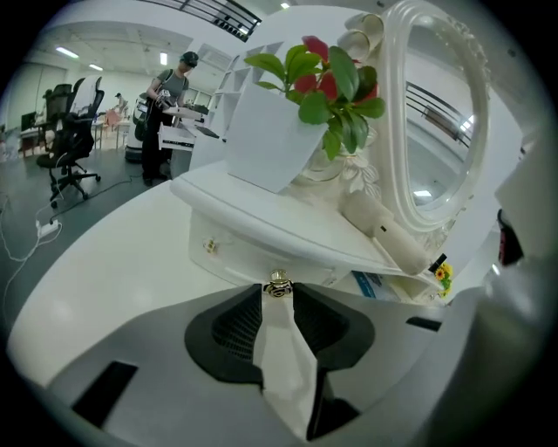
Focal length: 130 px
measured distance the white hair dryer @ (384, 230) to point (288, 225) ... 116 millimetres
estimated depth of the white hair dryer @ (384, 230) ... 122 millimetres
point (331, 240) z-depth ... 96 millimetres
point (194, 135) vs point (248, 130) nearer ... Point (248, 130)
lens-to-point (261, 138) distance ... 82 millimetres
